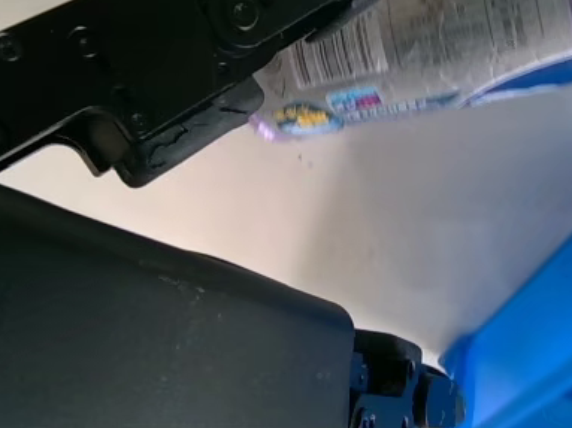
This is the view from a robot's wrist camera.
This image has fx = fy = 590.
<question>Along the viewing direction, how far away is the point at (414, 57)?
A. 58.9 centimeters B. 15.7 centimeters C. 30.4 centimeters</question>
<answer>B. 15.7 centimeters</answer>
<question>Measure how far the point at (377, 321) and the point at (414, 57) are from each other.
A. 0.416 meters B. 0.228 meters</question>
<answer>B. 0.228 meters</answer>
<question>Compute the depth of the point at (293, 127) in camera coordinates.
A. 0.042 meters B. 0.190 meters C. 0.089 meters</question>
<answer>B. 0.190 meters</answer>
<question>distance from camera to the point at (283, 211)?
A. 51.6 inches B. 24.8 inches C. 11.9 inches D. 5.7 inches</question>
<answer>C. 11.9 inches</answer>
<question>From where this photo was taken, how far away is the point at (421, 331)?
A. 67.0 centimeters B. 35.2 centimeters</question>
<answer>B. 35.2 centimeters</answer>
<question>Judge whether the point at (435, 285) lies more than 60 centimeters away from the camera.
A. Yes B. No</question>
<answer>B. No</answer>
